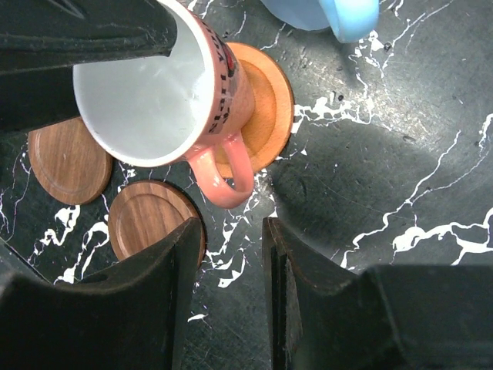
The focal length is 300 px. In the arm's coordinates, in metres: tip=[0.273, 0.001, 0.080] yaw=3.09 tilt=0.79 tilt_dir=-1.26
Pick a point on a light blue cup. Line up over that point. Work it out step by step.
Light blue cup: at (351, 18)
Where the gripper would land: (266, 197)
Error right in the image ≈ 0.052 m
Error up in the image ≈ 0.078 m
Image right, in the arm's axes = (cos(yaw), sin(yaw)) = (cos(3.09), sin(3.09)) = (-0.999, 0.052)
Image up, in the arm's axes = (-sin(yaw), cos(yaw)) = (-0.052, -0.999)
Move = error right × image right + error up × image up = 0.052 × (-0.999, 0.052) + 0.078 × (-0.052, -0.999) = (-0.056, -0.075) m
Target = tip + move = (0.273, 0.001) + (-0.056, -0.075) = (0.217, -0.074) m
Length of the move = √((-0.056)² + (-0.075)²) = 0.094 m
Lined up already (within 0.02 m)? 0.094 ≥ 0.02, so no
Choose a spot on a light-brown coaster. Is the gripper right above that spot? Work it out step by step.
Light-brown coaster: at (266, 134)
Where the gripper would land: (266, 197)
Error right in the image ≈ 0.002 m
Error up in the image ≈ 0.043 m
Image right, in the arm's axes = (cos(yaw), sin(yaw)) = (cos(3.09), sin(3.09)) = (-0.999, 0.052)
Image up, in the arm's axes = (-sin(yaw), cos(yaw)) = (-0.052, -0.999)
Move = error right × image right + error up × image up = 0.002 × (-0.999, 0.052) + 0.043 × (-0.052, -0.999) = (-0.004, -0.043) m
Target = tip + move = (0.273, 0.001) + (-0.004, -0.043) = (0.269, -0.042) m
Length of the move = √((-0.004)² + (-0.043)²) = 0.043 m
Lined up (within 0.02 m)? 0.043 ≥ 0.02, so no
